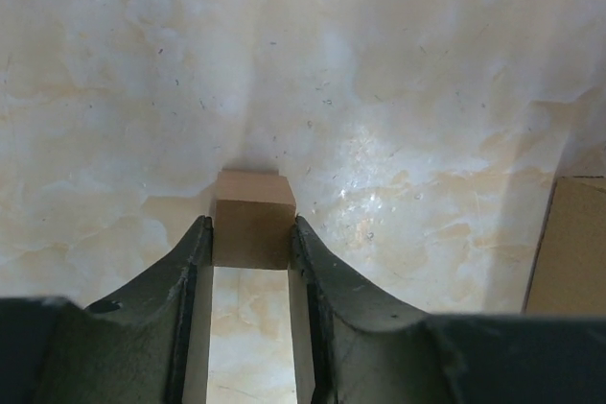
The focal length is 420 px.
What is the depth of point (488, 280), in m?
0.178
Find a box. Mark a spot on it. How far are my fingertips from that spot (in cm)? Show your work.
Where the fingertips would meet: at (252, 227), depth ~ 14.9 cm
Box: at (255, 202), depth ~ 12.9 cm
Ahead = object depth - fingertip depth = 12.9 - 14.9 = -2.0 cm
Right of the fingertips ~ 0.1 cm
Down from the fingertips ~ -1.0 cm
Distance = sqrt(ahead**2 + right**2 + down**2) = sqrt((-2.0)**2 + 0.1**2 + (-1.0)**2) = 2.2 cm
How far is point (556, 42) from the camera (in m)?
0.149
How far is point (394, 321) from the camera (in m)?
0.065
